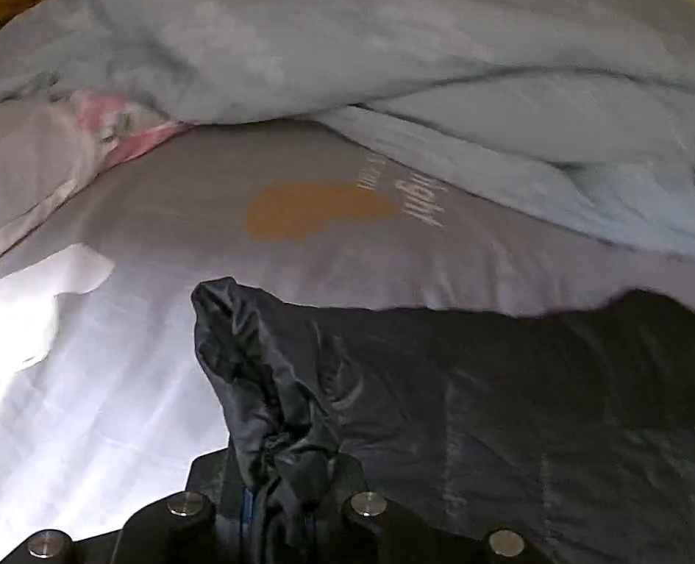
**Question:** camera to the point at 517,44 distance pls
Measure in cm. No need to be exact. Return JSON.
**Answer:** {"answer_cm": 41}

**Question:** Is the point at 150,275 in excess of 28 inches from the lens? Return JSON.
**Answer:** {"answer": false}

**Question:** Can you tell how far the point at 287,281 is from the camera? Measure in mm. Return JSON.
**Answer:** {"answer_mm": 322}

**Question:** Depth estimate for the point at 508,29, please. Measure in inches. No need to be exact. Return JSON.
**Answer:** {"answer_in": 16}

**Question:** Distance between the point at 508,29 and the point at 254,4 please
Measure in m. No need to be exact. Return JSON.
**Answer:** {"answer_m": 0.28}

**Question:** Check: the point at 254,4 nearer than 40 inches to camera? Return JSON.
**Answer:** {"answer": true}

